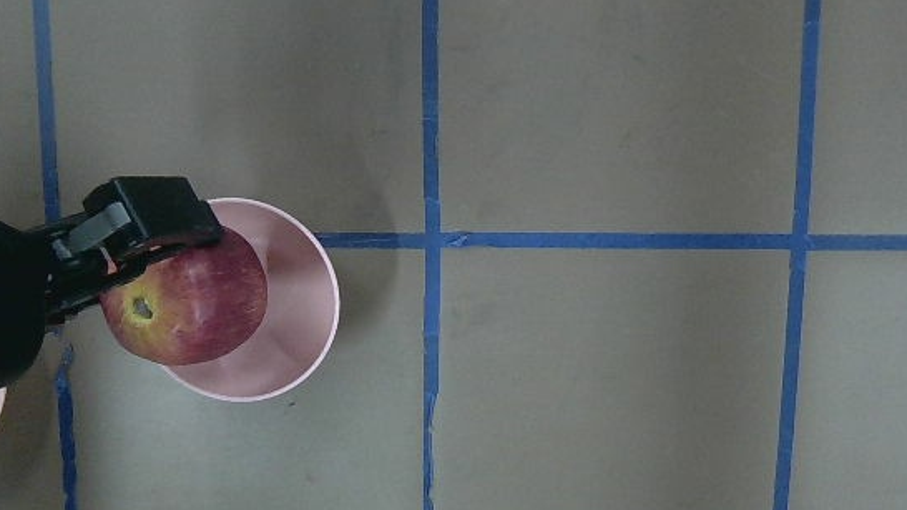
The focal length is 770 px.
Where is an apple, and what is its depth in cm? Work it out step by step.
Location: (195, 304)
Endpoints: (121, 343), (263, 272)
Apparent size = sqrt((263 - 121)^2 + (343 - 272)^2) = 159 px
Physical size: about 8.2 cm
Depth = focal length * physical size / apparent size = 770 * 8.2 / 159 = 39.7 cm
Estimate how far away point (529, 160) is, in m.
0.492
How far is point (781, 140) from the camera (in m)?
0.489
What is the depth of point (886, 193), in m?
0.495
